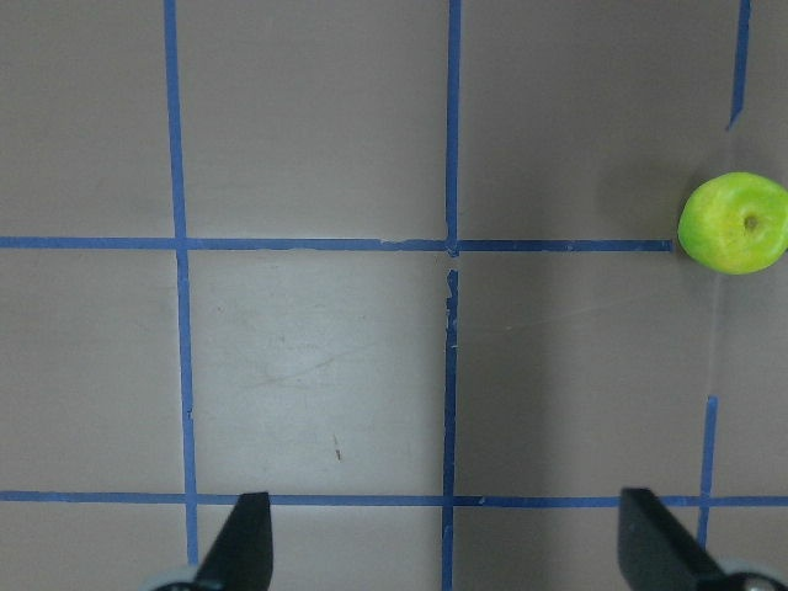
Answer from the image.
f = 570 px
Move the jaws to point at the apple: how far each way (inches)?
9.6 inches right and 3.5 inches up

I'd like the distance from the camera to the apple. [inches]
17.2 inches

